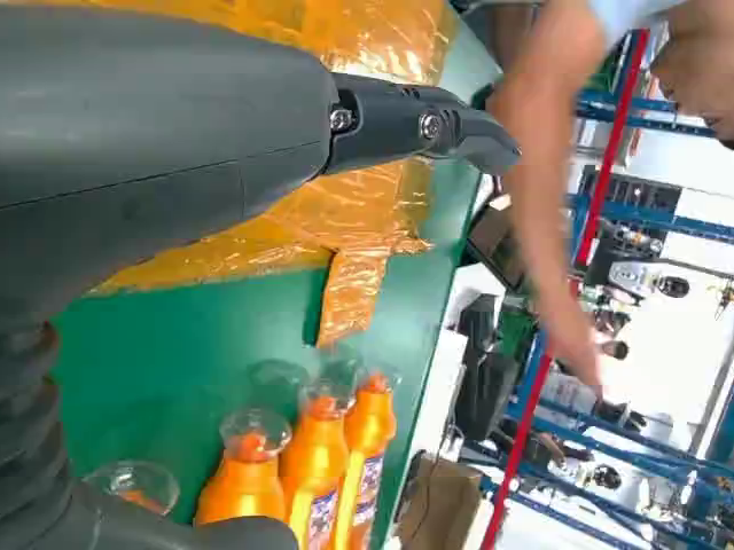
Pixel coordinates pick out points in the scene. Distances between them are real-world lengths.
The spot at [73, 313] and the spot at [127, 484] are 132 millimeters apart.
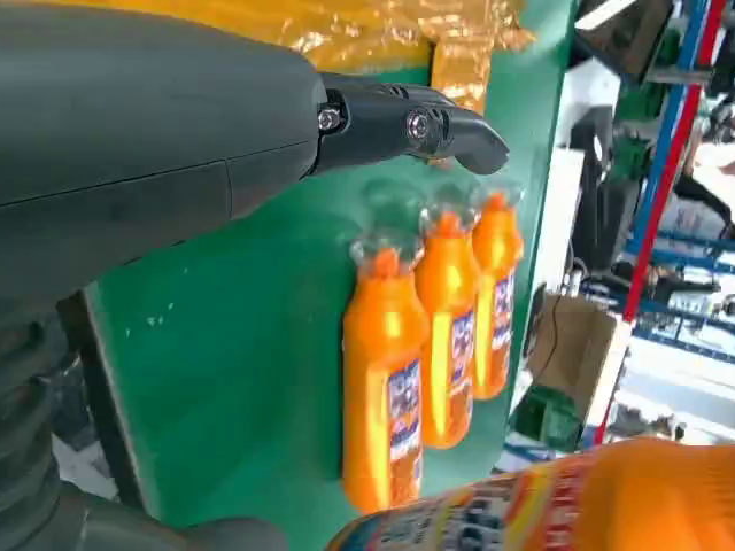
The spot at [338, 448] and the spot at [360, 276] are 185 millimeters apart.
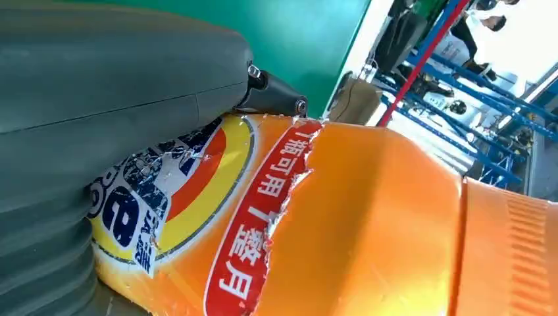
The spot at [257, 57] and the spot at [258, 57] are 3 millimeters apart.
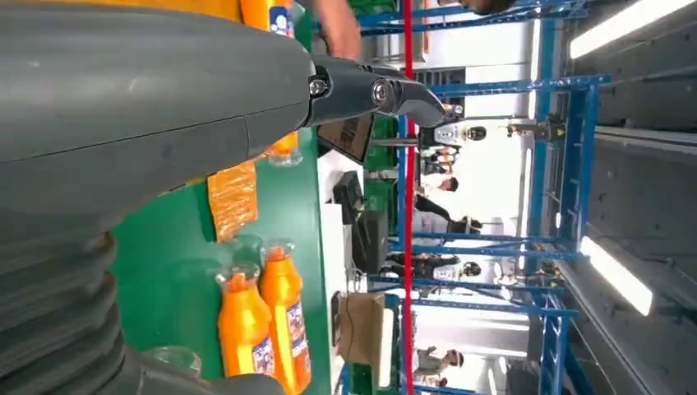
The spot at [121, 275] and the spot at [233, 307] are 174 millimeters apart.
